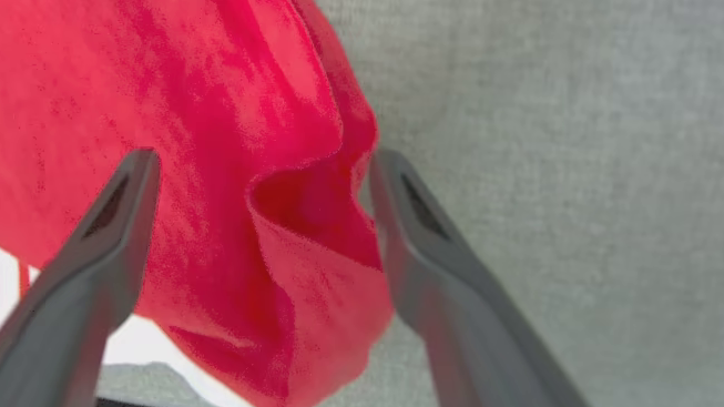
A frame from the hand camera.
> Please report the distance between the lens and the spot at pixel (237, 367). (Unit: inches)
6.3 in
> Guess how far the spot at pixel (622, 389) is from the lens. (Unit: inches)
6.9 in
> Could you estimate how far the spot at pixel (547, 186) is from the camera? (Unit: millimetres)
159 mm
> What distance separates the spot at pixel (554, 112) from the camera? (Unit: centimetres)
15.3 cm
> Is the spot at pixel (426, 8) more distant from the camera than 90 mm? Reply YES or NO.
YES
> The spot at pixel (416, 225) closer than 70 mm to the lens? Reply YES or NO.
NO
